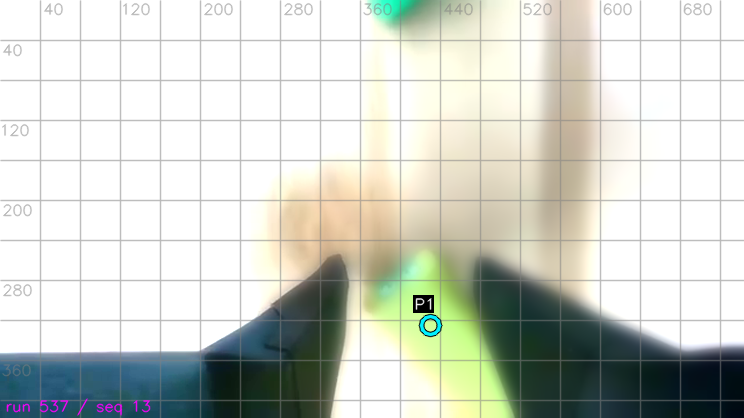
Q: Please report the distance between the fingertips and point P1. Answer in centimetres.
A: 1.5 centimeters
